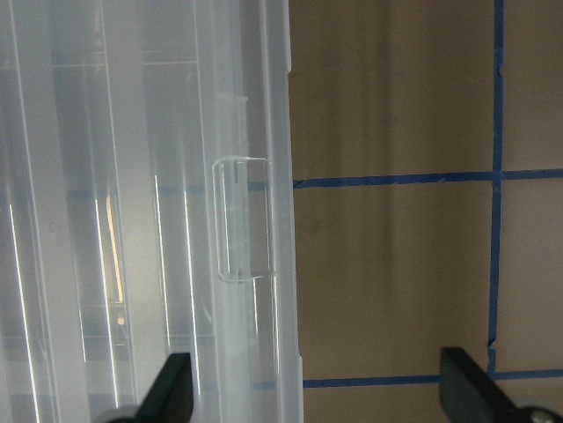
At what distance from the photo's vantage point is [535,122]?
0.447 m

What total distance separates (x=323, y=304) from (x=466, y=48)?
321 mm

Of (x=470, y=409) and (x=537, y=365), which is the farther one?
(x=537, y=365)

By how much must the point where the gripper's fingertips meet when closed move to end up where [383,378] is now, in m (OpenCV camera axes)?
(0.108, 0.140, 0.326)

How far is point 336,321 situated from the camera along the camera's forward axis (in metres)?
0.477

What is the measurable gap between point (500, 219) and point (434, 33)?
8.59 inches

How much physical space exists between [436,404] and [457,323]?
10.4cm

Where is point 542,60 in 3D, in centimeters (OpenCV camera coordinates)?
(27.9, -16.3, 43.8)

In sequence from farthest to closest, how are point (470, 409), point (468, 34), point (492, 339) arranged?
point (492, 339), point (468, 34), point (470, 409)

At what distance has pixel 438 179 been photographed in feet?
1.494

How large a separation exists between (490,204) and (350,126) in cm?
18.0

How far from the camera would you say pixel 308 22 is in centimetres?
43.3

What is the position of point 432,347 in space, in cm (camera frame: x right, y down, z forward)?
(17.5, 16.0, 48.1)

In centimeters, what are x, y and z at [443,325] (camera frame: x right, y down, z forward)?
(18.7, 13.3, 47.7)

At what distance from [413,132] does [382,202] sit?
0.083m

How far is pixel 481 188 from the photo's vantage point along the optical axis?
45.6 centimetres

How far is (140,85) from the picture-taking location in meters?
0.388

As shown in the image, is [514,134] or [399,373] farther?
[399,373]

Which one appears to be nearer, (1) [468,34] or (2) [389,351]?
(1) [468,34]

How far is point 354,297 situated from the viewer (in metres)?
0.473

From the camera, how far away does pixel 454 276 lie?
0.470 metres

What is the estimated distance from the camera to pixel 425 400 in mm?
490

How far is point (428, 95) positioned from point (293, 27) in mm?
163

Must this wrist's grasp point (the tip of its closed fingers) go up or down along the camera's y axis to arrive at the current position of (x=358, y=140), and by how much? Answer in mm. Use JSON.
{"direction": "up", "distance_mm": 136}

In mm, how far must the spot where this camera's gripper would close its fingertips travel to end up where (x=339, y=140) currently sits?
324

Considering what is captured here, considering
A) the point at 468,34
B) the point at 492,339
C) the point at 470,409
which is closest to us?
the point at 470,409

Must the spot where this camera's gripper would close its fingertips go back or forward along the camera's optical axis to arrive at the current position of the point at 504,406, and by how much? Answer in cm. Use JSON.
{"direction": "back", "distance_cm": 5.1}
